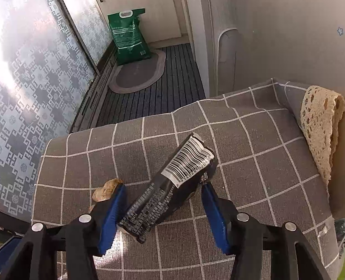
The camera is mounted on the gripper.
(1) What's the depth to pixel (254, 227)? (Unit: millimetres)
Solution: Somewhere near 68 mm.
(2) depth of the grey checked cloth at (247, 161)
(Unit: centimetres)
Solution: Depth: 14.0 cm.
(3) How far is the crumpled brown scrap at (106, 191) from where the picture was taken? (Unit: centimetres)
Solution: Roughly 13.2 cm.
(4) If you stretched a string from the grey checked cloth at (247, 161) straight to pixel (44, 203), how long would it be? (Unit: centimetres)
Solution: 20.3 cm
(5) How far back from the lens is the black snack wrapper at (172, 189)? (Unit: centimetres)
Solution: The black snack wrapper at (172, 189) sits about 10.3 cm away.
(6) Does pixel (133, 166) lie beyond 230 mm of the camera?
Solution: nope
